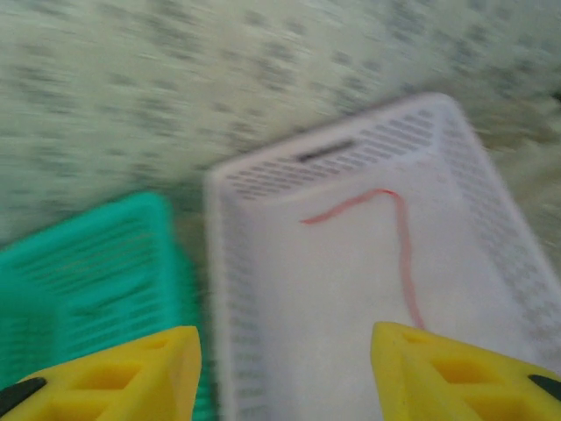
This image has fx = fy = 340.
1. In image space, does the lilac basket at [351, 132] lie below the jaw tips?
No.
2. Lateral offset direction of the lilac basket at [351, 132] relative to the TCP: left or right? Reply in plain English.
The lateral correction needed for the lilac basket at [351, 132] is to the right.
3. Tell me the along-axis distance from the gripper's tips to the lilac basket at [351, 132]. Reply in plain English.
The axial distance from the jaws to the lilac basket at [351, 132] is 27.7cm.
